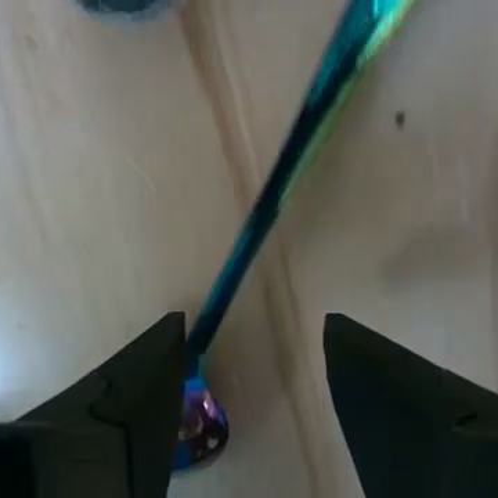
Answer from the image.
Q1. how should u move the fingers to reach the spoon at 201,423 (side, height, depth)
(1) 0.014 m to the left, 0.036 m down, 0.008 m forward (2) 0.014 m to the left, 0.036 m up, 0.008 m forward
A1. 1

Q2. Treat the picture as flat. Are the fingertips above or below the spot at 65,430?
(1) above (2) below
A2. 1

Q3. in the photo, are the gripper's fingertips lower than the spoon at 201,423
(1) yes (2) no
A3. 2

